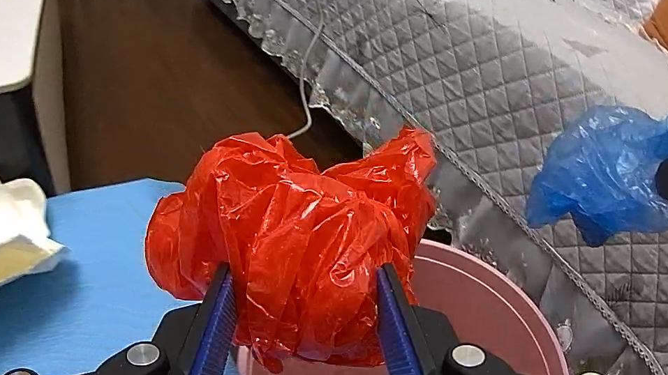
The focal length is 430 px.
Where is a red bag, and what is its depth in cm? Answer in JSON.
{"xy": [306, 239], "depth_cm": 11.1}
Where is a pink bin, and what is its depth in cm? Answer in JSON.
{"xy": [491, 314], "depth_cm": 33.8}
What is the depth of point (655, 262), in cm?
35.4
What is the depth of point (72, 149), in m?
0.806
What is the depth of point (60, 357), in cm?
19.3
